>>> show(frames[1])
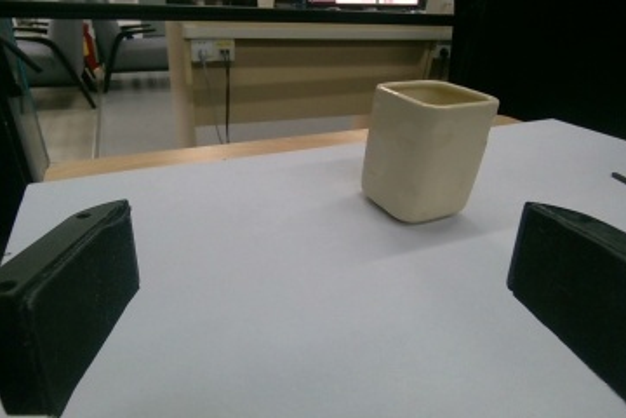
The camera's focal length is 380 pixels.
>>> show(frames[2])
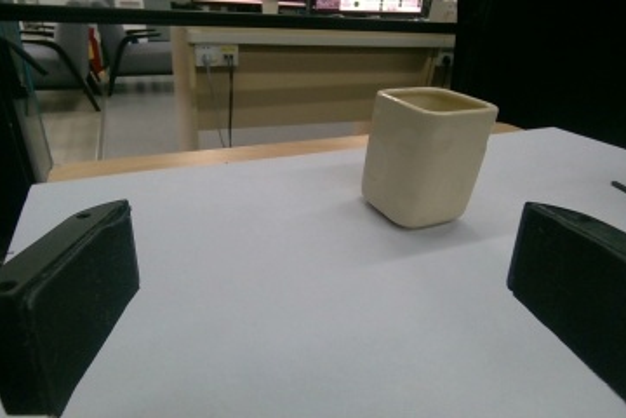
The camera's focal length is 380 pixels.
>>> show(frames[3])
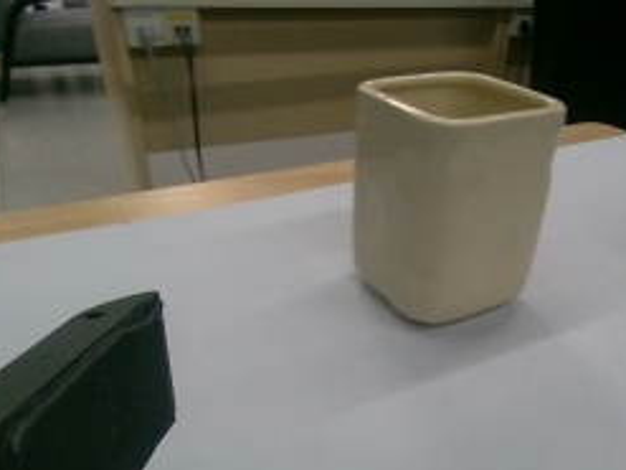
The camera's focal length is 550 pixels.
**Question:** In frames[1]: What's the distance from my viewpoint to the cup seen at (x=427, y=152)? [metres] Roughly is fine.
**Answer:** 0.30 meters, roughly.

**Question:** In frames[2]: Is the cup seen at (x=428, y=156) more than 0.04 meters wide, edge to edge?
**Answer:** Yep

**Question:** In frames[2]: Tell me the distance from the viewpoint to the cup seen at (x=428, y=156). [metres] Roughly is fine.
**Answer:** Around 0.30 meters.

